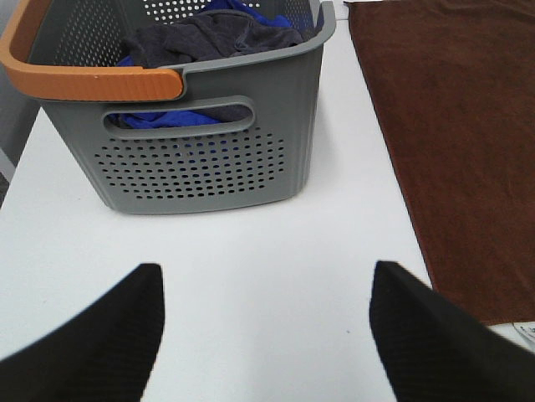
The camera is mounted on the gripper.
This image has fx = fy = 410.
Input: Operator question: how far should I jog the arm left/right and up/down to center on the orange strip in cm? No need to be exact.
Output: Left: 9 centimeters and up: 3 centimeters.
Input: The basket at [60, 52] — how far ahead of the fingertips along the approach axis in cm? No need to be exact.
Output: 32 centimeters.
Input: Say the move that gets the fingers lined up with the basket. (Unit: cm) No need to be exact.
Output: Left: 19 centimeters and up: 5 centimeters.
Input: camera to the orange strip distance pls
(Unit: cm) No need to be exact.
Output: 29 centimeters.
